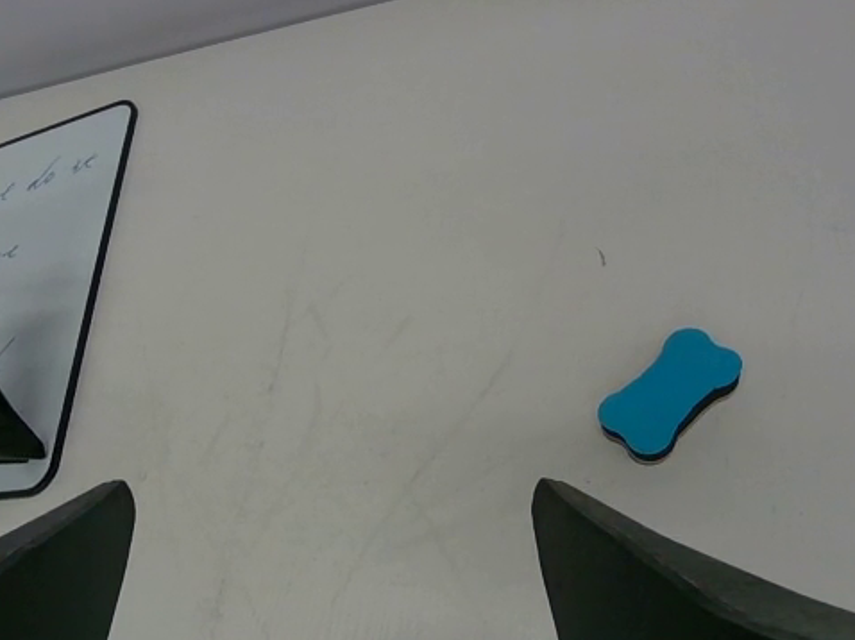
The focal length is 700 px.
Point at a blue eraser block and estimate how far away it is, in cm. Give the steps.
Pixel: (694, 372)
Edge pixels: (619, 443), (719, 345)
Size in the image = √((719 - 619)² + (443 - 345)²) = 140 px
Physical size ≈ 7.3 cm
Distance from the camera = focal length · physical size / size in the image = 700 · 7.3 / 140 = 36.5 cm
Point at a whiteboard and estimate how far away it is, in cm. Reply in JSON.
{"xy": [25, 206], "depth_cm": 70.4}
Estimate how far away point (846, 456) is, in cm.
32.8
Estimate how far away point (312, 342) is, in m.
0.487
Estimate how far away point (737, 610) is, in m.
0.081
